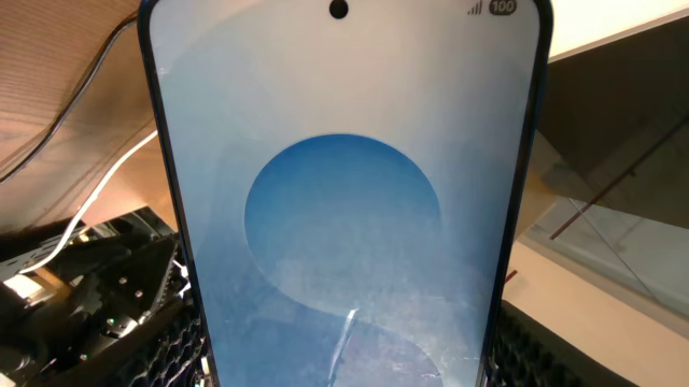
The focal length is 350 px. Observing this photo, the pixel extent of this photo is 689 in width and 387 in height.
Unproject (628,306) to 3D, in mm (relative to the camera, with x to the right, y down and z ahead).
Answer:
(1663, 670, 2047)

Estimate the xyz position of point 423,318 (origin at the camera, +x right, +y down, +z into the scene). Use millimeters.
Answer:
(19, 31, 86)

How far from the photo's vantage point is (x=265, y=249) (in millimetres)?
80

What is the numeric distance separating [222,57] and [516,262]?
3.48m

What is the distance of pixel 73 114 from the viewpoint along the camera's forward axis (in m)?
0.37

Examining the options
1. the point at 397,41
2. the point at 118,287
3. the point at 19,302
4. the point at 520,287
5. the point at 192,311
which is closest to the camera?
the point at 397,41

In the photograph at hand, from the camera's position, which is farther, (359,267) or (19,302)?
(19,302)

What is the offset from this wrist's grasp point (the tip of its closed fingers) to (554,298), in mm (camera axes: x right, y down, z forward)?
(1510, 726, 2425)

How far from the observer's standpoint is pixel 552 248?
2.92 m

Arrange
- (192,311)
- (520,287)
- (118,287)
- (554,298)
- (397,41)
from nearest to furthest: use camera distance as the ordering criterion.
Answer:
(397,41), (192,311), (118,287), (554,298), (520,287)

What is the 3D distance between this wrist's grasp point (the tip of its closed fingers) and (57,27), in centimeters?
32.4

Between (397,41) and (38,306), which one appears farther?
(38,306)

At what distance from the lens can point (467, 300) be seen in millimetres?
83

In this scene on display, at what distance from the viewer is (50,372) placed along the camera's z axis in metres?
0.40

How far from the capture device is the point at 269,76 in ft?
0.22

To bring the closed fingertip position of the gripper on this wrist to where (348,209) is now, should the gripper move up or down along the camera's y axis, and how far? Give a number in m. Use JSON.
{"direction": "up", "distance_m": 0.030}

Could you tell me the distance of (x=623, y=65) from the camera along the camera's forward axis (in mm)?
524

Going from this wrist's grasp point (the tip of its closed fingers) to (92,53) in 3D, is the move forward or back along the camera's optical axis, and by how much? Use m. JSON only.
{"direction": "forward", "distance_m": 0.222}

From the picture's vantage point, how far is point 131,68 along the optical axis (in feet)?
1.26

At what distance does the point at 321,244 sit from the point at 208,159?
30mm

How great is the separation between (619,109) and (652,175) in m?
0.21

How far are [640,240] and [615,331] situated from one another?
60.7 cm

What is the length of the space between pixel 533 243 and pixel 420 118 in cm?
350.9

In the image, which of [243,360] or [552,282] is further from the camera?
[552,282]

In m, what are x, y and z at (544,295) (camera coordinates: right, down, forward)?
(1.483, 0.763, 2.614)

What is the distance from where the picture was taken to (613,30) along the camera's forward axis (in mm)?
411

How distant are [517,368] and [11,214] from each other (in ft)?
1.87
